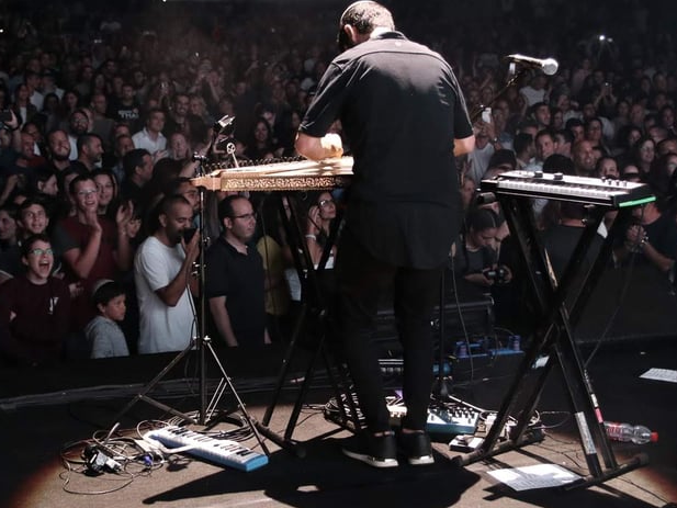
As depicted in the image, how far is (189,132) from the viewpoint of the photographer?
25.8ft

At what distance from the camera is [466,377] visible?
4.16 metres

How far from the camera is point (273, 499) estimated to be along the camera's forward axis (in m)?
2.85

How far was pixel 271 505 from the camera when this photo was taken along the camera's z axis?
2812 mm

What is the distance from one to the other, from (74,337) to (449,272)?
1.64 metres

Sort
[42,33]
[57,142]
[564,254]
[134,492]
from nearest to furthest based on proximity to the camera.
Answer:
1. [134,492]
2. [564,254]
3. [57,142]
4. [42,33]

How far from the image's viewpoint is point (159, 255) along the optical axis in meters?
4.41

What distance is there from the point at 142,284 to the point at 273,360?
69cm

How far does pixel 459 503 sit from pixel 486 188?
35.5 inches

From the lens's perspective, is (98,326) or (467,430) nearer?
(467,430)

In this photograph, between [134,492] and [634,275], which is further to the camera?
[634,275]

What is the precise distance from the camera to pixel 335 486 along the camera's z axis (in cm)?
295

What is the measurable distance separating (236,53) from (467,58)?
269cm

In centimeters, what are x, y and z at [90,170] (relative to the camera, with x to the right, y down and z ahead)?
(-137, -46, 575)

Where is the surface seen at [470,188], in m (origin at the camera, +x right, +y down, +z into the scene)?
(0.73, -0.37, 5.86)

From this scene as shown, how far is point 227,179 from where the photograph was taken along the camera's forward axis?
3.09 metres

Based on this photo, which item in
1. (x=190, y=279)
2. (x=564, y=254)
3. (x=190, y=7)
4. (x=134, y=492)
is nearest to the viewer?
(x=134, y=492)

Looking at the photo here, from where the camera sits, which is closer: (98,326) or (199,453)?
(199,453)

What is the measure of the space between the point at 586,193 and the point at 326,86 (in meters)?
0.78

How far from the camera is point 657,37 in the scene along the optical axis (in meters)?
12.7

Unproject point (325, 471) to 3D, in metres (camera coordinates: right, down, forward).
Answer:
(-0.04, 0.64, 3.07)

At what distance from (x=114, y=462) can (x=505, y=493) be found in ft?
3.71

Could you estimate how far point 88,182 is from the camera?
5.01 m
